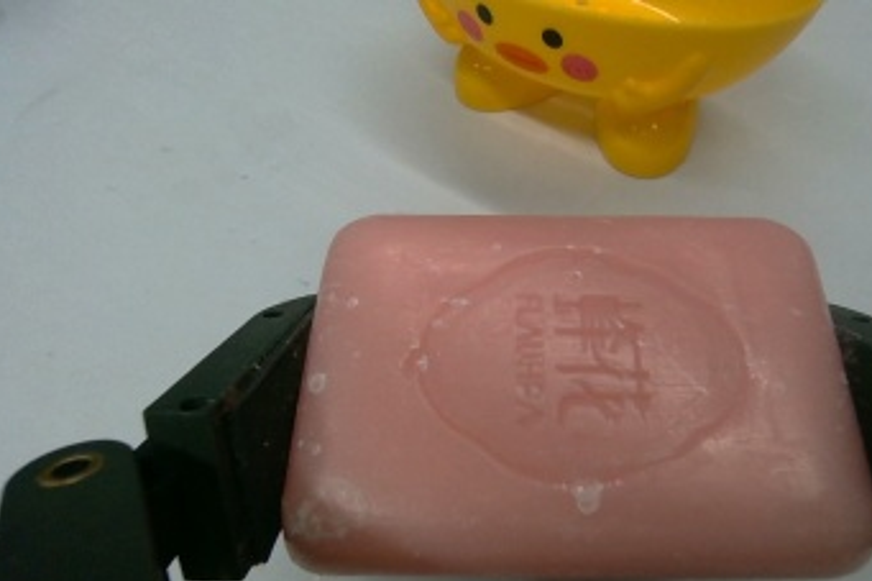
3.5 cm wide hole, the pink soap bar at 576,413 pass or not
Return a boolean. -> false
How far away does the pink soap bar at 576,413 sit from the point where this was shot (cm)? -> About 7.1 cm from the camera.
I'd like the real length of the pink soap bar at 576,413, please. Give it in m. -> 0.074 m.
